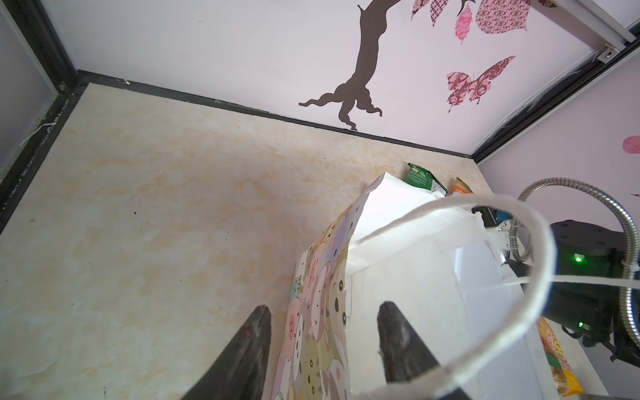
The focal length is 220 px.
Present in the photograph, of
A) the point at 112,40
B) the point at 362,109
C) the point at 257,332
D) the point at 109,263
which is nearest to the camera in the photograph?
the point at 257,332

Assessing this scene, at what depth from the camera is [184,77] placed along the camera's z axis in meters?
0.492

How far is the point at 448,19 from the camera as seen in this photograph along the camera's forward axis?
494 mm

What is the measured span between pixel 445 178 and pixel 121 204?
0.789 meters

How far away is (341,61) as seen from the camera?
530 millimetres

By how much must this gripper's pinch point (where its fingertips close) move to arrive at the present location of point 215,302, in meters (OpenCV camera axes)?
(-0.157, 0.099, 0.232)

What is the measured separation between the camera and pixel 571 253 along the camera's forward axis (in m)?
0.245

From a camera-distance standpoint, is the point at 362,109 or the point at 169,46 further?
the point at 362,109

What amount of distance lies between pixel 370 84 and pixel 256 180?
0.383 m

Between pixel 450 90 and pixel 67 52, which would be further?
pixel 450 90

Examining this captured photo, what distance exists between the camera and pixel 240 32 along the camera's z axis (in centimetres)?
44.5

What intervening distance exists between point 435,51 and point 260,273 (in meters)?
0.616

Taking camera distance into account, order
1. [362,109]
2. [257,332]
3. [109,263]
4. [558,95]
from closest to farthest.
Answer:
[257,332] < [109,263] < [362,109] < [558,95]

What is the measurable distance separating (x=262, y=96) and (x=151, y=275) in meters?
0.426

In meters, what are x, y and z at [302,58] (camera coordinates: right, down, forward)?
(-0.045, -0.287, 0.507)

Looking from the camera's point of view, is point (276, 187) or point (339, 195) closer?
point (276, 187)

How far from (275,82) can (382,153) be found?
34.3 cm

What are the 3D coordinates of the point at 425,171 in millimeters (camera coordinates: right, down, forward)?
(291, -57, 629)

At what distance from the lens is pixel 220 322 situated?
318 millimetres

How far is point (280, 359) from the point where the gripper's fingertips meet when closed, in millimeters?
274

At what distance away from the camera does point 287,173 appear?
0.494 metres

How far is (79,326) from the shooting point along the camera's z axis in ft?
0.876

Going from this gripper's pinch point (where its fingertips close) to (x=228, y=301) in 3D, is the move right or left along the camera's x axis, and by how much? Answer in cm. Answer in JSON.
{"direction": "left", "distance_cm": 14.0}

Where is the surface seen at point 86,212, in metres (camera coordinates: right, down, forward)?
(-0.345, 0.026, 0.327)

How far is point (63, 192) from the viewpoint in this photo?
0.329 metres

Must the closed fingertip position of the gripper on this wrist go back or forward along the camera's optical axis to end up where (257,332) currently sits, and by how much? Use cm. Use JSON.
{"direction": "back", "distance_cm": 1.8}

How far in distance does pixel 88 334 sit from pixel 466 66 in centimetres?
88.3
